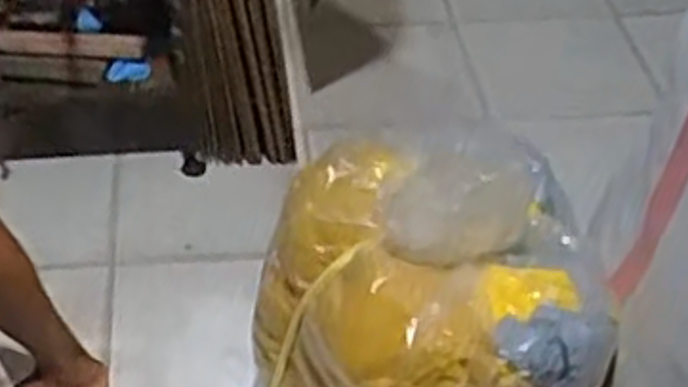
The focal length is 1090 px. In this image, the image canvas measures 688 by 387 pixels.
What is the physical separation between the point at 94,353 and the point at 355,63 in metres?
1.098

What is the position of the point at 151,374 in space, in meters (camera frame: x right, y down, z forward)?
(-0.335, 0.315, 1.854)

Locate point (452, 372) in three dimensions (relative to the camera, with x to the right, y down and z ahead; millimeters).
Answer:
(124, 206, 1249)

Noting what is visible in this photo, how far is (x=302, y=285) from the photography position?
4.747 feet

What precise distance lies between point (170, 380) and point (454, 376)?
0.755m

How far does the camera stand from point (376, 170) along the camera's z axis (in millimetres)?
1439

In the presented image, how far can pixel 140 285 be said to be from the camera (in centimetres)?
196.4

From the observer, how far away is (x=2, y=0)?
226.3 cm

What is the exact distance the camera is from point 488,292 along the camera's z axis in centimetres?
128.7

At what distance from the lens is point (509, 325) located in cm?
127.5

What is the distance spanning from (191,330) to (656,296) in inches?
36.07

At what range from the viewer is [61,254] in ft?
7.147

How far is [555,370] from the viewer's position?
4.205ft

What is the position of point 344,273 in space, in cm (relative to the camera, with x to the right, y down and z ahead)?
(-0.1, 10.5, 141.8)

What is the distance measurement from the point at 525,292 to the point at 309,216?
12.31 inches

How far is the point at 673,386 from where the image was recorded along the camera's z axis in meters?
1.277

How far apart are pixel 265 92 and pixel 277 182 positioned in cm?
20.9

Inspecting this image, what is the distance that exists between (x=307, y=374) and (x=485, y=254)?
11.93 inches
